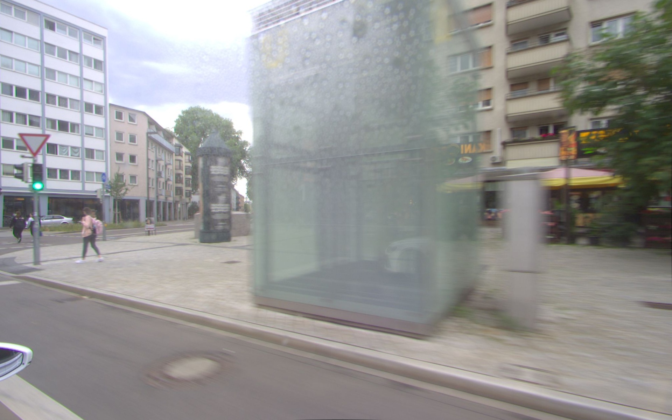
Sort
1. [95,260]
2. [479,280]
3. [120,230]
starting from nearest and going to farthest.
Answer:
1. [479,280]
2. [95,260]
3. [120,230]

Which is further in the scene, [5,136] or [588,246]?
[5,136]

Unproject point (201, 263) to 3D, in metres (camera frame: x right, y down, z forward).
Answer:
(-4.17, 1.39, 10.62)

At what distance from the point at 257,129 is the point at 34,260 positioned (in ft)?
36.3

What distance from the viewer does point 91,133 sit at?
4457 centimetres

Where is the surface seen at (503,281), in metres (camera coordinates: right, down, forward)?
(3.65, 1.36, 7.52)

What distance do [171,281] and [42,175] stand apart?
45168 millimetres

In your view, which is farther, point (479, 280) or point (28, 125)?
point (28, 125)

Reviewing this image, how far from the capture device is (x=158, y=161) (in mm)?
56824

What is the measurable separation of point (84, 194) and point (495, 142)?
47.7 metres

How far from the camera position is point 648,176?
9837 millimetres

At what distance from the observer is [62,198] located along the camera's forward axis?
1796 inches

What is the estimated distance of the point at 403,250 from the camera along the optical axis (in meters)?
4.02

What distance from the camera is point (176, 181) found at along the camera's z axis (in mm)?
68571

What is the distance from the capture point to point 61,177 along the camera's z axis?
41547 millimetres

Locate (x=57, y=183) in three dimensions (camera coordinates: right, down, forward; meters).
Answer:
(-33.43, -3.83, 41.18)

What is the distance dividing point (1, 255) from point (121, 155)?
4393 centimetres

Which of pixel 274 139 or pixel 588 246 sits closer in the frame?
pixel 274 139

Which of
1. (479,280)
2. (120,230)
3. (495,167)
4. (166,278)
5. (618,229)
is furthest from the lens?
(120,230)

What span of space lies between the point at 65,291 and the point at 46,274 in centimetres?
206

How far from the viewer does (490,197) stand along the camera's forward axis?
91.1ft

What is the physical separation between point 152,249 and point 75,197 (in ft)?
147

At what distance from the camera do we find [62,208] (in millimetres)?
45762
